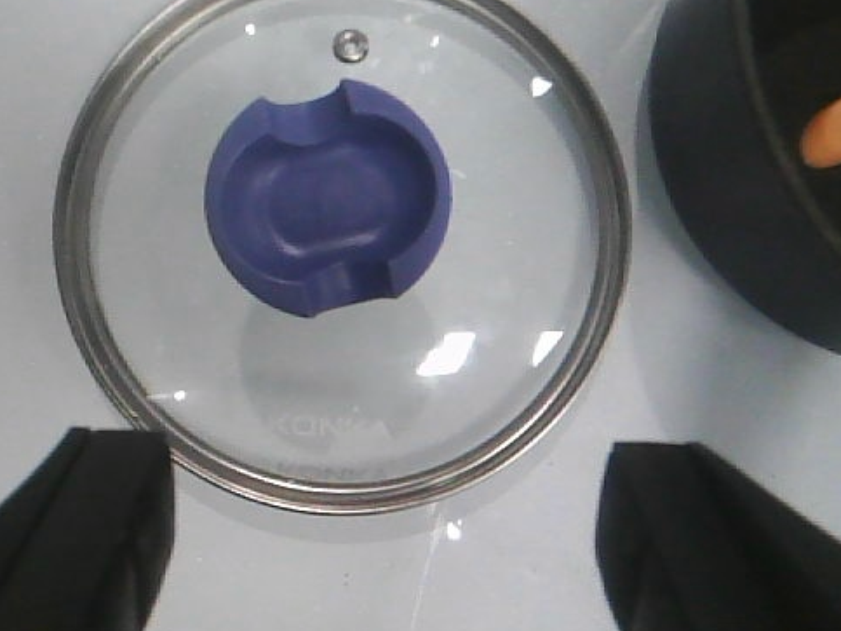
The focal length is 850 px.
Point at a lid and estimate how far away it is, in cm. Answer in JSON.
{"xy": [376, 403], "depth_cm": 26.2}
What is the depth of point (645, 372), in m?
0.261
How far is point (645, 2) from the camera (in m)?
0.270
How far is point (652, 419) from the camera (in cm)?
26.0
